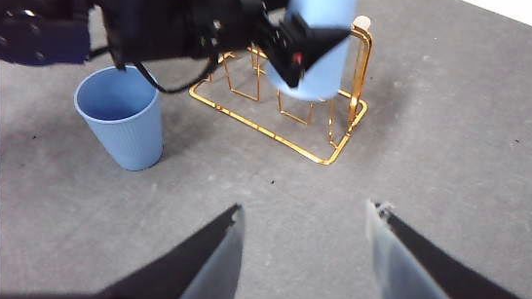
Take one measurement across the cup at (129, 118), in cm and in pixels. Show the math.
Real span ≈ 11.9 cm
Opposite edges: (96, 72), (159, 158)
Apparent span = √((159 − 96)² + (158 − 72)²) = 107 px
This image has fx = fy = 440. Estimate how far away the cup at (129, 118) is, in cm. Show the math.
Distance from the camera = focal length × real span / apparent span = 440 × 11.9 / 107 = 48.9 cm
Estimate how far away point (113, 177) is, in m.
0.52
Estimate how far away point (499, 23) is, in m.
0.77
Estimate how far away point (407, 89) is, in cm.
65.3
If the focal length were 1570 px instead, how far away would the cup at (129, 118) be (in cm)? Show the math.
Distance from the camera = focal length × real span / apparent span = 1570 × 11.9 / 107 = 174.6 cm
